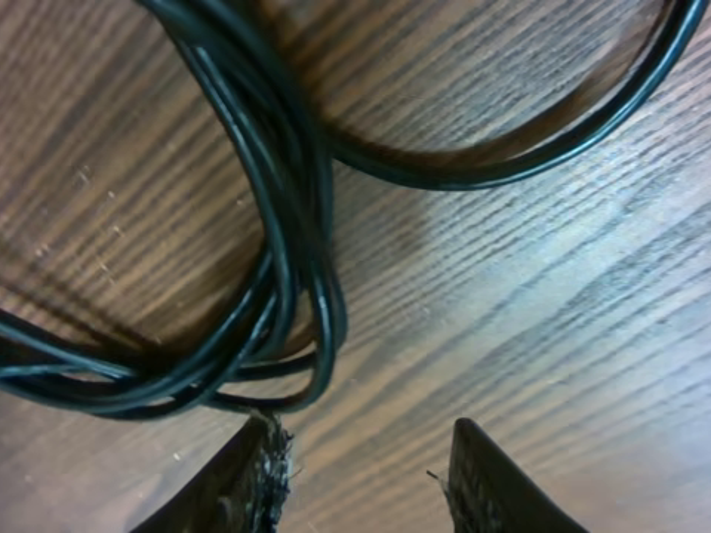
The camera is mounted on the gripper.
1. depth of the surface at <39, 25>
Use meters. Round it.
0.09 m
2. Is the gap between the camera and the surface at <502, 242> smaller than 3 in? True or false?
false
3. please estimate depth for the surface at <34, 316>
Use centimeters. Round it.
14 cm
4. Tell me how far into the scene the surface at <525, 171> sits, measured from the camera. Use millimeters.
102 mm
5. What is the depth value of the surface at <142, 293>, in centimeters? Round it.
13 cm
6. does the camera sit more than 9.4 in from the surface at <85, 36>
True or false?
false
